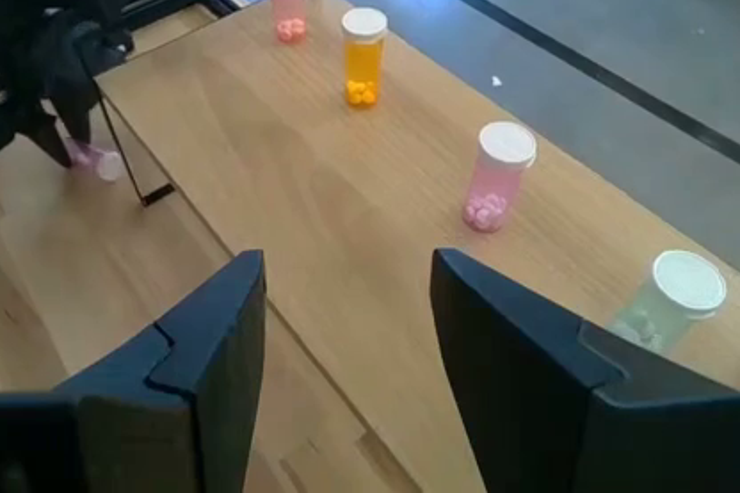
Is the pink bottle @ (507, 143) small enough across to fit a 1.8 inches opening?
yes
